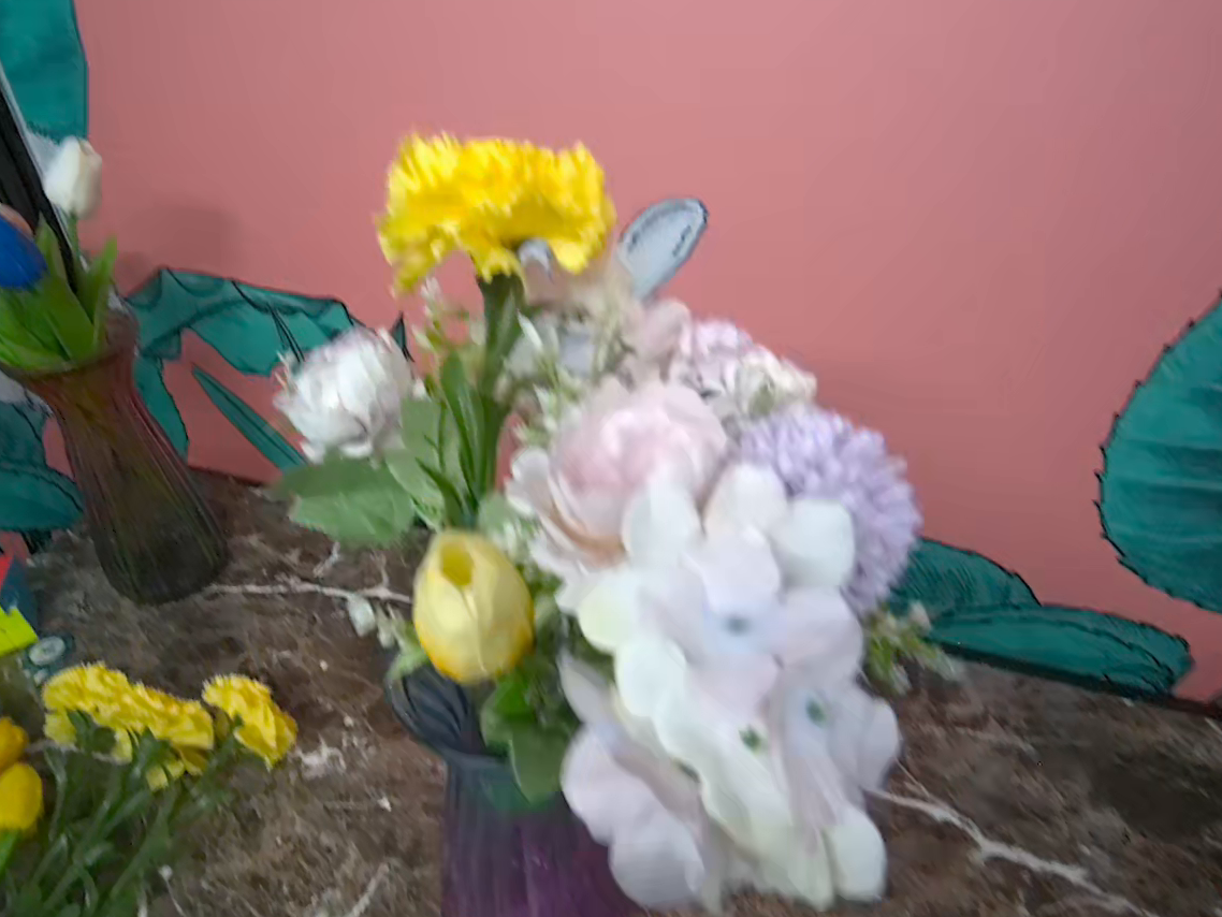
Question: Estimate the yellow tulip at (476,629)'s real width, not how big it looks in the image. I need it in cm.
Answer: I'd estimate 3.1cm.

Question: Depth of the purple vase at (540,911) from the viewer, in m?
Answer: It's roughly 0.329m from the lens.

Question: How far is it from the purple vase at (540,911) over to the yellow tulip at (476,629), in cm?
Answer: roughly 19.9cm

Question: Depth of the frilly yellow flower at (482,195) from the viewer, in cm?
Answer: Close to 19.8cm.

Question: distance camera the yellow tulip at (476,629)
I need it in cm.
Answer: The yellow tulip at (476,629) sits about 18.3cm away.

